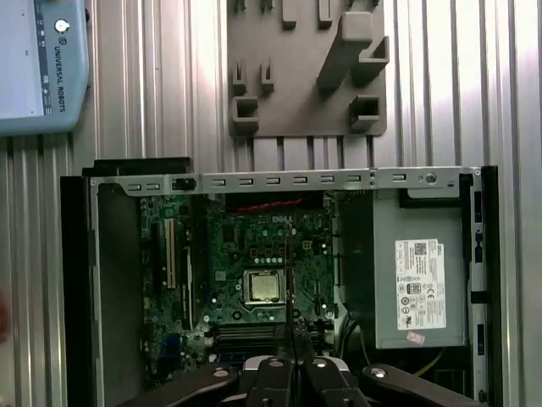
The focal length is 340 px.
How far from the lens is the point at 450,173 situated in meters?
0.275

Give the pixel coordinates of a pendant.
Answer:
(42,60)

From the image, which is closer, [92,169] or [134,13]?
[92,169]

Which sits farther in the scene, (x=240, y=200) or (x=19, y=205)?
(x=19, y=205)

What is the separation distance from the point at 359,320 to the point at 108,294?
0.244 meters

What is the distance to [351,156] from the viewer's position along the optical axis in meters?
0.444

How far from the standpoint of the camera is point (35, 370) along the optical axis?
1.435 ft

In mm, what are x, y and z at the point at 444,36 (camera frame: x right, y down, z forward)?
(234, -231, 446)

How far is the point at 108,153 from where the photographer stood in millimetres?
439

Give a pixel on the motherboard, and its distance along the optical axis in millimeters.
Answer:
(237, 253), 428 millimeters

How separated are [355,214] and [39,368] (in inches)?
17.78

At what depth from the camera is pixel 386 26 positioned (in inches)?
17.50

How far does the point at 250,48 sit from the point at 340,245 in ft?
0.922

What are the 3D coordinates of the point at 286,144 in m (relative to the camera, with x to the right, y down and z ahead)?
(0.022, -0.083, 0.442)

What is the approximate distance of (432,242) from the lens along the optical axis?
0.288 m

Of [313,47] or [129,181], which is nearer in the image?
[129,181]

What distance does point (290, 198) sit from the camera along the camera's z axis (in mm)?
282

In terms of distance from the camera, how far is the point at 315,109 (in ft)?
1.437

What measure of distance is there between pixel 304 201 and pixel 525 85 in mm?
389
